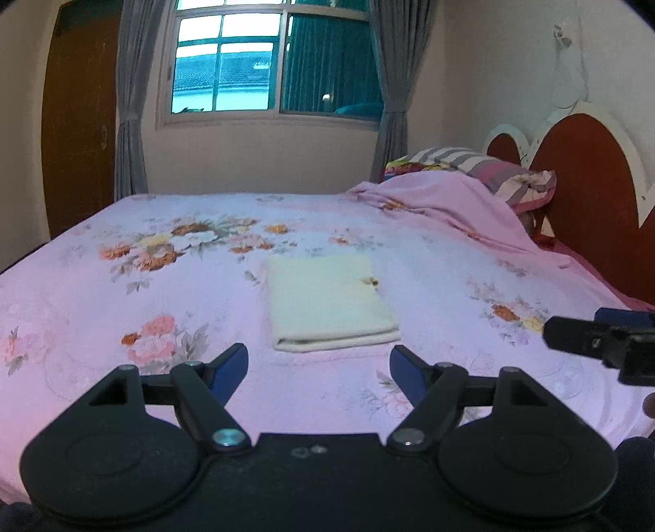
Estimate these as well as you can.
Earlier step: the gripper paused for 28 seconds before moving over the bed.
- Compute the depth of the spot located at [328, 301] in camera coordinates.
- Around 47.1 centimeters.
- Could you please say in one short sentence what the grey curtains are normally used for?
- They are normally used to cover the window and block light.
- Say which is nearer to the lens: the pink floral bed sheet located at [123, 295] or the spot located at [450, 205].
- The pink floral bed sheet.
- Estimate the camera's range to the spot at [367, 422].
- Around 29.0 centimeters.
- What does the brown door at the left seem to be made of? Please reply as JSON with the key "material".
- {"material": "wood"}
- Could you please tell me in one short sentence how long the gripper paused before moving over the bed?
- The gripper paused for 28 seconds.
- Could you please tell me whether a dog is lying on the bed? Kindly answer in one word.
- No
